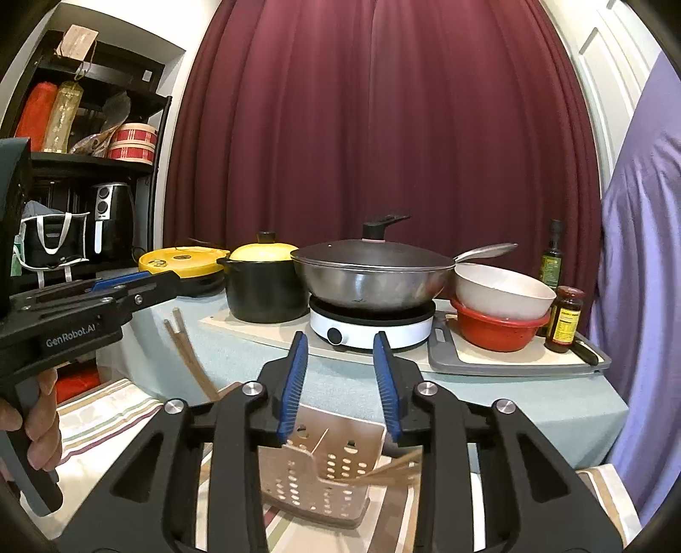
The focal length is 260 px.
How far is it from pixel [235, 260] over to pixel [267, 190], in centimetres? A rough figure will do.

52 cm.

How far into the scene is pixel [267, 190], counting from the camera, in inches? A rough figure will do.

38 in.

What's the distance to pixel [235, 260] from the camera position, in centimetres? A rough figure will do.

55 cm.

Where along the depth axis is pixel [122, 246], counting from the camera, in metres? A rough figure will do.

0.77 m.

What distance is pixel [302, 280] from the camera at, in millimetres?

500 mm.

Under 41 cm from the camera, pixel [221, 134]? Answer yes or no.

No.

